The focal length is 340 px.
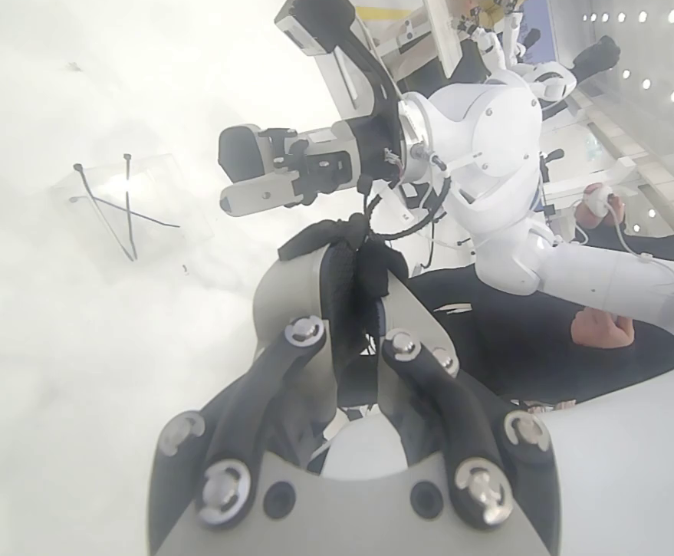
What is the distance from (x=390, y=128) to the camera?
26.9 centimetres

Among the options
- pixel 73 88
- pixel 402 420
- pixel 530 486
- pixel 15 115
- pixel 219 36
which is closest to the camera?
pixel 530 486

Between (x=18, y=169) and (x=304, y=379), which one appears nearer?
(x=304, y=379)

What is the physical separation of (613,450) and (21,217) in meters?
0.523

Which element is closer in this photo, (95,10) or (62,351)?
(62,351)

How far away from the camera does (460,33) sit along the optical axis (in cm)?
220.6

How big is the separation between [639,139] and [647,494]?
23.342 ft

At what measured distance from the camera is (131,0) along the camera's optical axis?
37.7cm

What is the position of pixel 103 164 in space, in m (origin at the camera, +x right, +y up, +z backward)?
(-0.218, 0.109, -0.334)

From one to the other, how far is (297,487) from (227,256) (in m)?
0.398

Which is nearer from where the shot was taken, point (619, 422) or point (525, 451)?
point (525, 451)

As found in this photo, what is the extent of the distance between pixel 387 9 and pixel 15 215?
12.947 feet

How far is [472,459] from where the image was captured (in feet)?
0.207

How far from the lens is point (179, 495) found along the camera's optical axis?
6.9 cm

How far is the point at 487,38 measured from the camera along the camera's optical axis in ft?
6.258

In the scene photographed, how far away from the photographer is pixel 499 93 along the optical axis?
10.46 inches

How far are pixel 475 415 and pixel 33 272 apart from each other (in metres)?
0.340

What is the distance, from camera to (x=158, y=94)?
1.277 ft

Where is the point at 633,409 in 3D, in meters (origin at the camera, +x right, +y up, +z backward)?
(0.281, -0.122, -0.309)

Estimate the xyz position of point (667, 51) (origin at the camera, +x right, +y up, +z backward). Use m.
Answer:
(4.753, 3.243, -4.321)

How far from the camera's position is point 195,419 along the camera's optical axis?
0.260 feet

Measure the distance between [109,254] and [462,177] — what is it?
33.4 cm

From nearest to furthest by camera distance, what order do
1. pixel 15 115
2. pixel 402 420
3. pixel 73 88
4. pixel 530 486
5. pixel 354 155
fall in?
pixel 530 486
pixel 402 420
pixel 354 155
pixel 15 115
pixel 73 88
